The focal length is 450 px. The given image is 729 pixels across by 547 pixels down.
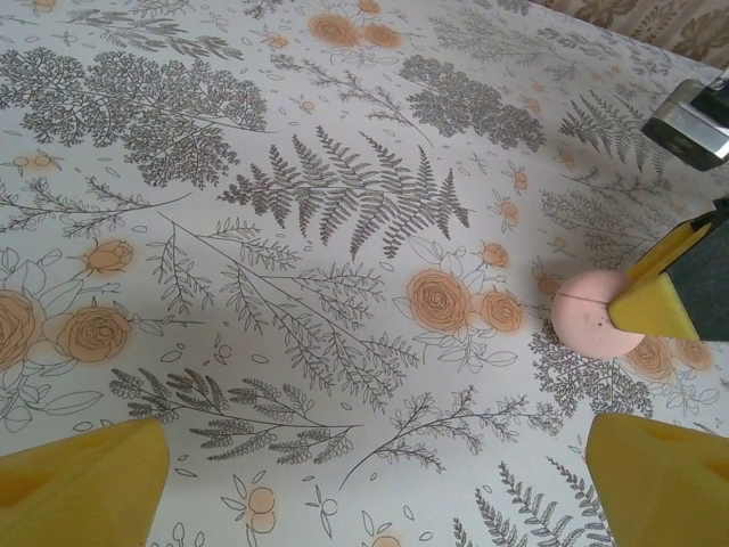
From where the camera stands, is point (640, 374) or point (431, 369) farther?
point (640, 374)

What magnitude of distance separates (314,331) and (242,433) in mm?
60

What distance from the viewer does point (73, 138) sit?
0.241 meters

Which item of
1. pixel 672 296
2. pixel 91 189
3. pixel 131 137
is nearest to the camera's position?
pixel 672 296

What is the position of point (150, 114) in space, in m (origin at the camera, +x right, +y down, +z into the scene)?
(-0.130, -0.095, 0.263)

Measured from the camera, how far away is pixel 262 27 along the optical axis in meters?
0.329

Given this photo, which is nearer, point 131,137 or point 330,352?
point 330,352

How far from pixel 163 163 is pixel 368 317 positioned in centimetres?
14.5

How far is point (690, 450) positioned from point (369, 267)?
0.194 m

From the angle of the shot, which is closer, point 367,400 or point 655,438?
point 655,438

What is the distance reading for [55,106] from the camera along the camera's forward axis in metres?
0.247

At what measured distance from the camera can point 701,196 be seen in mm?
394

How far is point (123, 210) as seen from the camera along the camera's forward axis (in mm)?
230

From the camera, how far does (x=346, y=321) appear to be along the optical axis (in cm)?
23.6

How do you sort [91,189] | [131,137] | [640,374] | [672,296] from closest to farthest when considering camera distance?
[672,296]
[91,189]
[131,137]
[640,374]

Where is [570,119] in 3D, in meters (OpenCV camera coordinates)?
(0.179, -0.137, 0.390)

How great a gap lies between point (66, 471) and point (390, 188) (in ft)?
0.804

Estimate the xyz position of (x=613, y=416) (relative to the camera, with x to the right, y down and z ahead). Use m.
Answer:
(0.048, 0.028, 0.085)

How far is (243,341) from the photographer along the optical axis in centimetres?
21.5

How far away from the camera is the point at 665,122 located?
221mm

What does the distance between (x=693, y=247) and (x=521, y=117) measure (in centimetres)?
20.8

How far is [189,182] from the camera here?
0.248 meters

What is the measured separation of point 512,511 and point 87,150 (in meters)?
0.289
